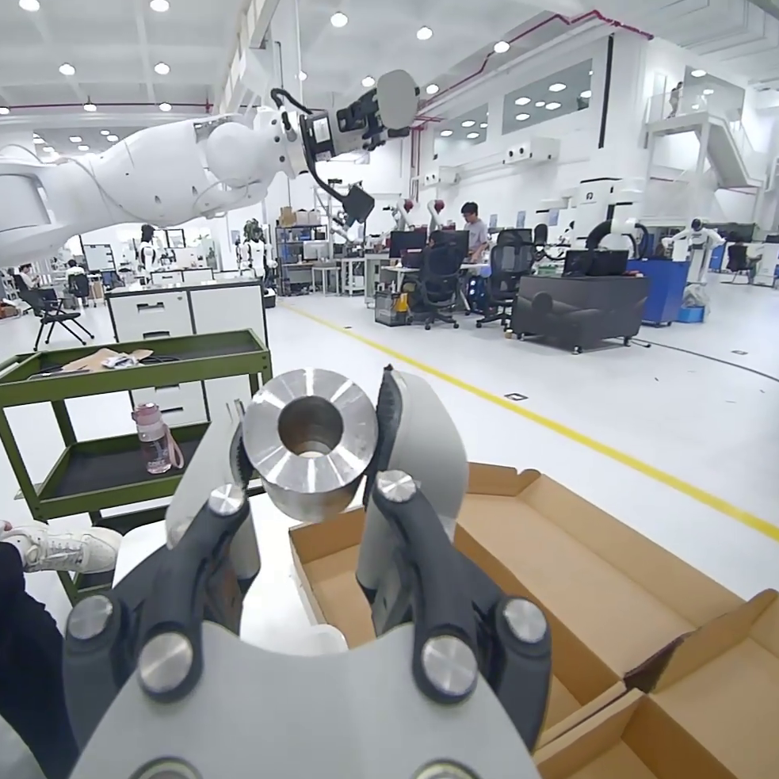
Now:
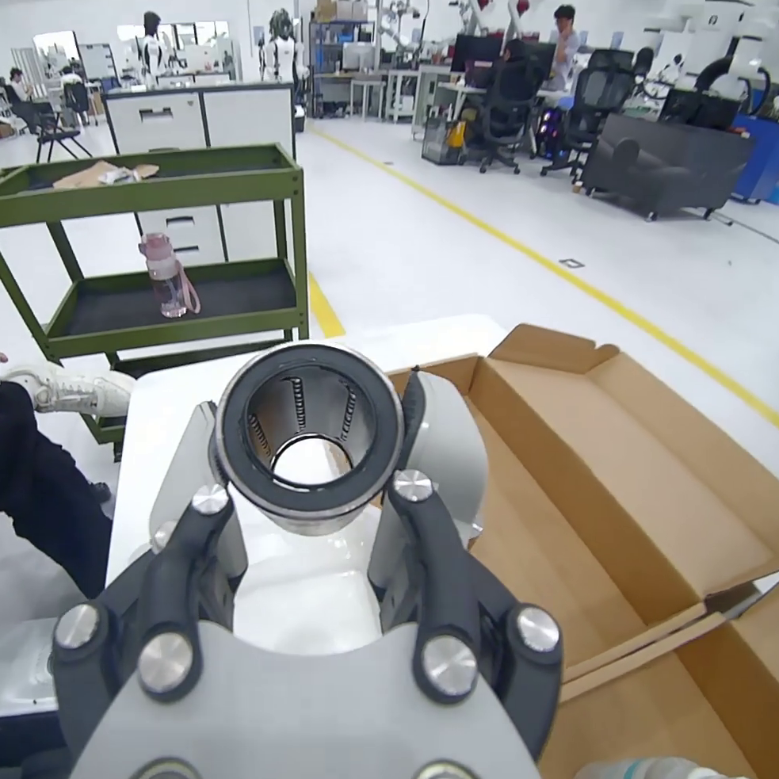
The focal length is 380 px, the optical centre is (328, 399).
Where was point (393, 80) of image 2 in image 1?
[345, 265]
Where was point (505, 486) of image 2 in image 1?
hidden
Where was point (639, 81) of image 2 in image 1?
[539, 249]
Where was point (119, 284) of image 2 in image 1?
[108, 446]
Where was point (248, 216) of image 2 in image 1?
[227, 383]
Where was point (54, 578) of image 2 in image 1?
[17, 764]
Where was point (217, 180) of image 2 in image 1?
[201, 362]
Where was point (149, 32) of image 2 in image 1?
[145, 239]
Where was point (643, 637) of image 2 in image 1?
[576, 715]
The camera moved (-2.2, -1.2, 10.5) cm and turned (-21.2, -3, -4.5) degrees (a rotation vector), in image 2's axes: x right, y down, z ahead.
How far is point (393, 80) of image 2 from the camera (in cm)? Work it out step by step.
In image 1: (345, 265)
Lens distortion: too large to triangulate
Depth by eye ≈ 477.4 cm
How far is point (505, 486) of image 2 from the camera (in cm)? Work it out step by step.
In image 1: hidden, so can't triangulate
Depth by eye ≈ 40.7 cm
